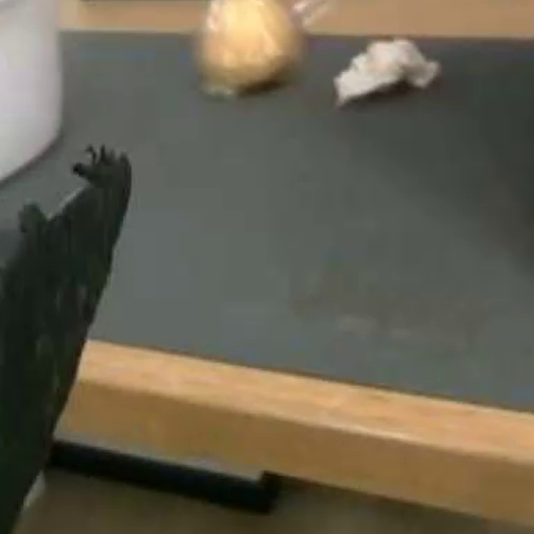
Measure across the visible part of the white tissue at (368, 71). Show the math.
Real size ~ 7.1 cm
Edges: (335, 79), (425, 59)
Size in the image = sqrt((425 - 335)**2 + (79 - 59)**2) = 92 px
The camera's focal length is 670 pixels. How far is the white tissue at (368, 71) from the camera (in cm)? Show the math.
Depth = focal length * real size / size in the image = 670 * 7.1 / 92 = 51.7 cm
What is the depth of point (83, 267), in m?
0.107
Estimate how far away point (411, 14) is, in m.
0.710
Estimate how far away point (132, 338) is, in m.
0.313
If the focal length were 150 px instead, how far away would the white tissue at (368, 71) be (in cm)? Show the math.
Depth = focal length * real size / size in the image = 150 * 7.1 / 92 = 11.6 cm
